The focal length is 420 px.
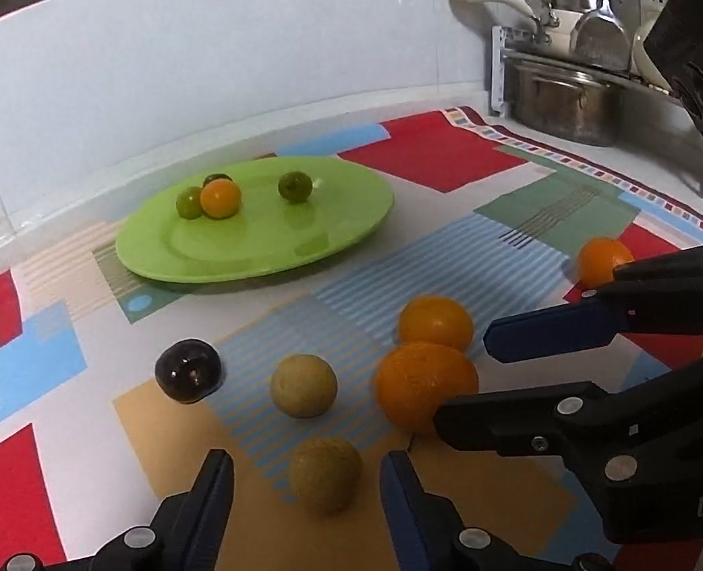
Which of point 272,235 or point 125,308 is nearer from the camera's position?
point 125,308

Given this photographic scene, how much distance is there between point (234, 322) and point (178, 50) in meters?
0.29

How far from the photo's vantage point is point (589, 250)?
234mm

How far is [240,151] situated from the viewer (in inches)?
16.17

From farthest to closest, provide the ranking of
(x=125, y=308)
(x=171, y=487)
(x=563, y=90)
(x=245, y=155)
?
(x=563, y=90) > (x=245, y=155) > (x=125, y=308) > (x=171, y=487)

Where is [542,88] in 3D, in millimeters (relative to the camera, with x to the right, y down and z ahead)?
(300, -317, 549)

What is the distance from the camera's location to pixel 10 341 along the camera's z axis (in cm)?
22.4

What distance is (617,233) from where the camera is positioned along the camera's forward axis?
0.31 metres

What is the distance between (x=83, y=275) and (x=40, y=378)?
11.9cm

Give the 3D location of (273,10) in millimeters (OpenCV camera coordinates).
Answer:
(-73, -305, 375)

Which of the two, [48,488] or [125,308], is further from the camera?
[125,308]

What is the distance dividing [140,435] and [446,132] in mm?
514

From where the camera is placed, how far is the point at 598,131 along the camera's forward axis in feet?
1.80

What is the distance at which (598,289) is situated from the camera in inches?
5.46

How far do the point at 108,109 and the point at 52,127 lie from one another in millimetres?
55

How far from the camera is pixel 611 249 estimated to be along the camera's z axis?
0.739 feet

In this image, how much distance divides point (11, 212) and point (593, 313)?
429 millimetres

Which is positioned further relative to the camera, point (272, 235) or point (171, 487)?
point (272, 235)

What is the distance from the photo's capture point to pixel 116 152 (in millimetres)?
336

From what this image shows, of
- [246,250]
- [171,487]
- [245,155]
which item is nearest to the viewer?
[171,487]

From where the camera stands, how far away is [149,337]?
8.63 inches

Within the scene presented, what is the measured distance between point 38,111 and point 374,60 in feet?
1.30

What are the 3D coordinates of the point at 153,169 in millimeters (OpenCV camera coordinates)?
(-187, -120, 361)
